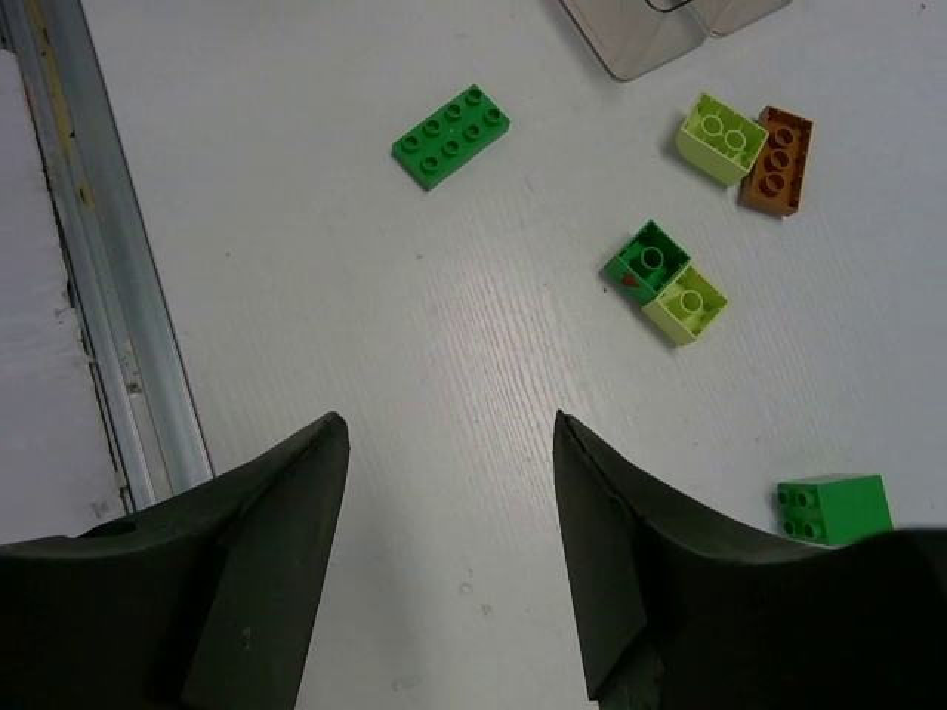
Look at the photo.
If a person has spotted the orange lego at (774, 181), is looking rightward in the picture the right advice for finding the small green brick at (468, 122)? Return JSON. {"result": "no"}
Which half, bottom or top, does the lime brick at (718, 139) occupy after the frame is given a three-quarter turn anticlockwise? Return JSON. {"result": "bottom"}
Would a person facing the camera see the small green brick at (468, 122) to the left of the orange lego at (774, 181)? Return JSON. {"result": "no"}
